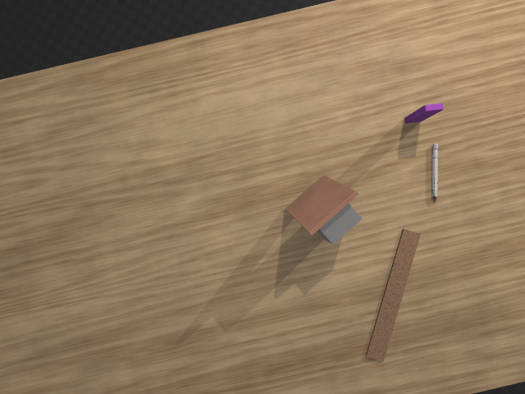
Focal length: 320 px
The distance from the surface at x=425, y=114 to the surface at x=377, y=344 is 33.1 centimeters.
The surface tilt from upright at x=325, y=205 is 23 degrees.
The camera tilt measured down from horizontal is 88 degrees.
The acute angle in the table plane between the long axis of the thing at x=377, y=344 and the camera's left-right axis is 73 degrees.
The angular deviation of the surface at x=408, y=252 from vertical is 90 degrees.
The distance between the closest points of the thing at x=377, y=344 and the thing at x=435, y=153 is 4.9 centimeters.
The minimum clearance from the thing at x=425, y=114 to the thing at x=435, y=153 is 3.7 centimeters.
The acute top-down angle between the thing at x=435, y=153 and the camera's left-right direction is 89 degrees.
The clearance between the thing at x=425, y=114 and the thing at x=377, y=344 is 15.6 centimeters.
